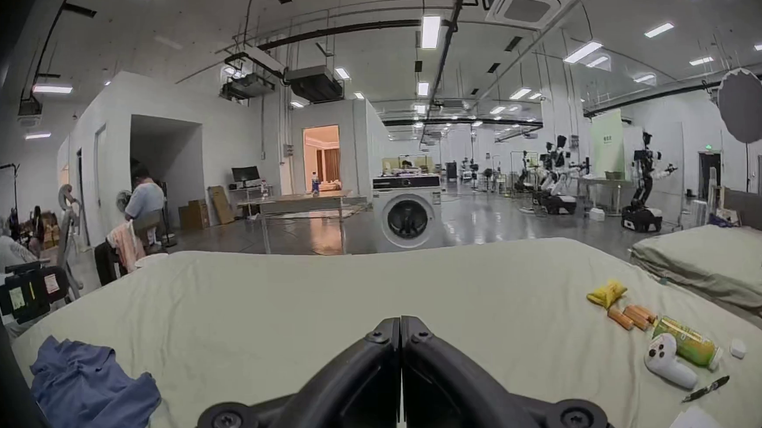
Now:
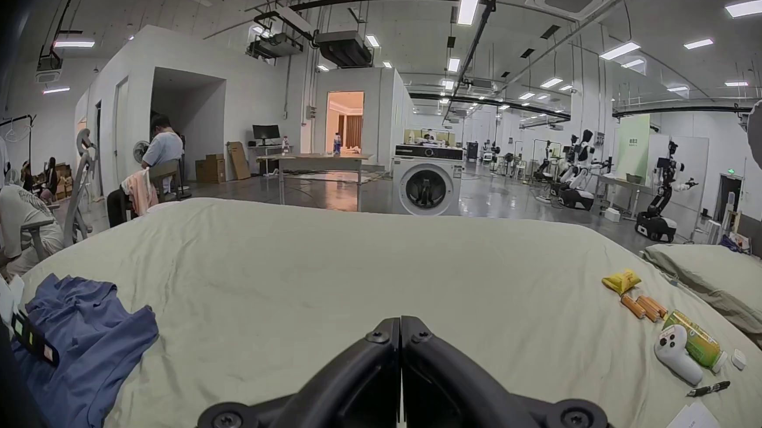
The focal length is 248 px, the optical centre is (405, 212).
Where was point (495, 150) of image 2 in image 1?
[474, 167]
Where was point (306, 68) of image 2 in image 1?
[279, 107]
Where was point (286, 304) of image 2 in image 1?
[278, 361]
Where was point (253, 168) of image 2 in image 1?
[236, 212]
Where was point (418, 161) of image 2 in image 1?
[396, 192]
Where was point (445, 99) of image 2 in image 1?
[419, 123]
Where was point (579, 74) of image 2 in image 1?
[546, 81]
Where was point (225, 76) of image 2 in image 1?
[201, 120]
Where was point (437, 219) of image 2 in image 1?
[420, 253]
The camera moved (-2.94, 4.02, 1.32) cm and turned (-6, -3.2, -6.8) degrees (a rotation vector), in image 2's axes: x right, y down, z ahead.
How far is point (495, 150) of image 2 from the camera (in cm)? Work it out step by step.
In image 1: (474, 167)
Lens distortion: small
Corrected for the turn = (474, 167) rotated by (6, 3.2, 6.8) degrees = (498, 148)
Parallax in x = 498 − 495 = 3 px, too small to triangulate
Depth ≈ 714.4 cm
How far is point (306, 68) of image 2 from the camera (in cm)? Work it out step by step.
In image 1: (279, 107)
Lens distortion: too large to triangulate
Depth ≈ 567.3 cm
